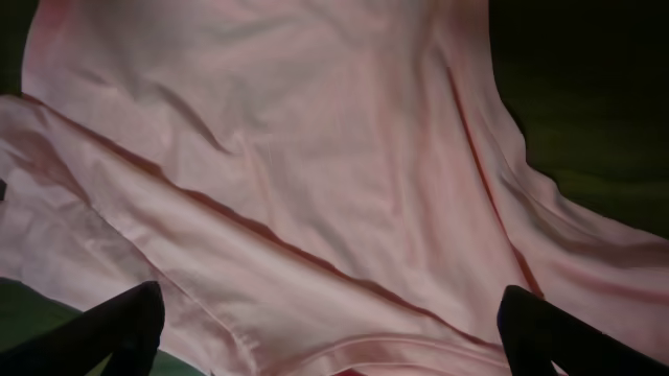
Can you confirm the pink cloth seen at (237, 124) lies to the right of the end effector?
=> No.
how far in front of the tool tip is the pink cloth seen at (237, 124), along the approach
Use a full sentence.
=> Counting only the direction the gripper points, the pink cloth seen at (237, 124) is ahead of the jaw tips by 18.6 cm.
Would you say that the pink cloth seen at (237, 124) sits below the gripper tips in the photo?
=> No.
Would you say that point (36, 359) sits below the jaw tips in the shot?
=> Yes.
